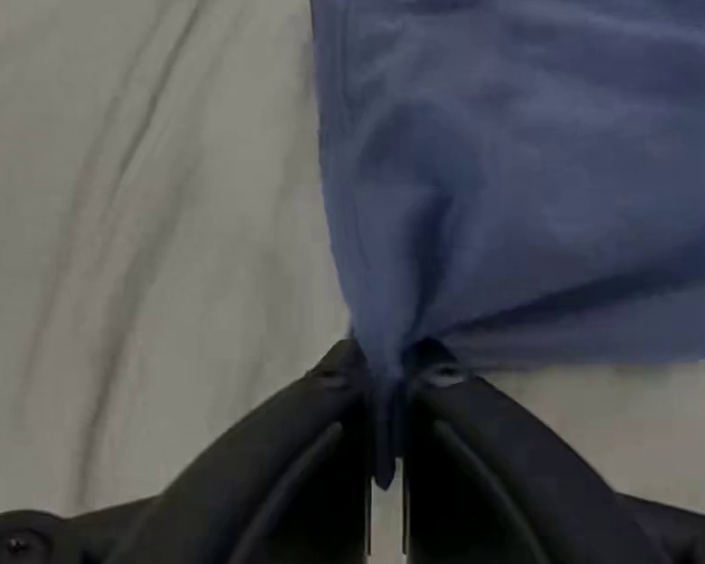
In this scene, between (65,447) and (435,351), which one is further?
(65,447)

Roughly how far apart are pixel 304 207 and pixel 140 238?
4.6 cm

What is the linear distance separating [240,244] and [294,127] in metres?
0.03

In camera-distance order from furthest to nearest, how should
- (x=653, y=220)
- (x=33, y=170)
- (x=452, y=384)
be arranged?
(x=33, y=170)
(x=653, y=220)
(x=452, y=384)

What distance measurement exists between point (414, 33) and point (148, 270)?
99 millimetres

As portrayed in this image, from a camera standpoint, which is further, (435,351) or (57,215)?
(57,215)

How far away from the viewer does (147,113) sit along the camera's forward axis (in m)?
0.14

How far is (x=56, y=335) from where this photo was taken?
13.4cm

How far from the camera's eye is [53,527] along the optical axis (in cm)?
6.3

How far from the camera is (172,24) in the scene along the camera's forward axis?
13.9 centimetres

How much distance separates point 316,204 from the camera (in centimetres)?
13.0

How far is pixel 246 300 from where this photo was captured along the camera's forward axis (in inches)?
5.08

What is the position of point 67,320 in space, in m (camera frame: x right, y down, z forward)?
(-0.080, 0.015, 0.134)

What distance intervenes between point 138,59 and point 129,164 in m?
0.03

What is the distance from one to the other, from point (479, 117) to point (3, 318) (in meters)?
0.15

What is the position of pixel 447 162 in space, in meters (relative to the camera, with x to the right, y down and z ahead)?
(0.024, -0.029, 0.125)

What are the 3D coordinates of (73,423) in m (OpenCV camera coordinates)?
(-0.077, 0.044, 0.131)

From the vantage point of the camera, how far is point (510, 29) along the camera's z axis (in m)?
0.13

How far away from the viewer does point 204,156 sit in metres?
0.13

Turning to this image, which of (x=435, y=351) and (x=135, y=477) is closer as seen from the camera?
(x=435, y=351)

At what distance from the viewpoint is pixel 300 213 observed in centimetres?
13.0

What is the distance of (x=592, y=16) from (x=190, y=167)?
12.5cm

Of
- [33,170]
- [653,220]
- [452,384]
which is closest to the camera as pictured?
[452,384]
